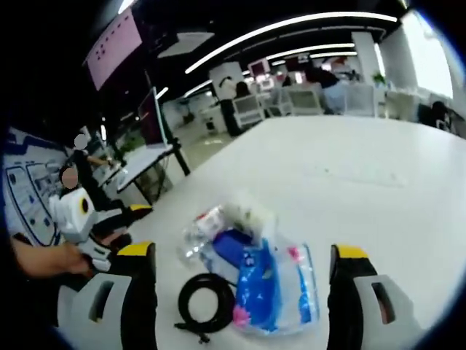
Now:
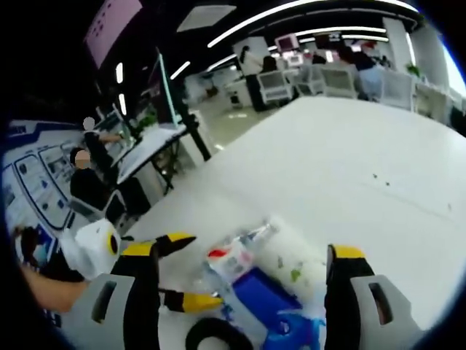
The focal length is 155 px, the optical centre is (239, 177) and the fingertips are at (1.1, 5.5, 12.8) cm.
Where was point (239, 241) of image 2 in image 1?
[215, 208]
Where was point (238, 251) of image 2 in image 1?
[214, 213]
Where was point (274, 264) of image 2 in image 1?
[243, 216]
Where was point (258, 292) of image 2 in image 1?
[230, 245]
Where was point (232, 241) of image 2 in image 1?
[210, 209]
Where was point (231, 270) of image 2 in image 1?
[209, 227]
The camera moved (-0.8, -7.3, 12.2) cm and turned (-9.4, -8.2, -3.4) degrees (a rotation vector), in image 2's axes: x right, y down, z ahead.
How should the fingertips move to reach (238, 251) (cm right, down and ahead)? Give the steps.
Same point in image 1: (214, 213)
Lens distortion: too large to triangulate
Estimated depth ≈ 17.3 cm
Right of the camera ≈ -0.2 cm
Down from the camera ≈ 9.0 cm
Offset = (right, down, depth) − fingertips = (-0.2, 9.0, 17.3) − (1.1, 5.5, 12.8) = (-1.3, 3.5, 4.5) cm
Between the fingers? no
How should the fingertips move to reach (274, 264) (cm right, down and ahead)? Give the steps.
Same point in image 1: (243, 216)
Lens distortion: too large to triangulate
Estimated depth ≈ 13.8 cm
Right of the camera ≈ 3.6 cm
Down from the camera ≈ 8.8 cm
Offset = (right, down, depth) − fingertips = (3.6, 8.8, 13.8) − (1.1, 5.5, 12.8) = (2.5, 3.3, 1.0) cm
Between the fingers? no
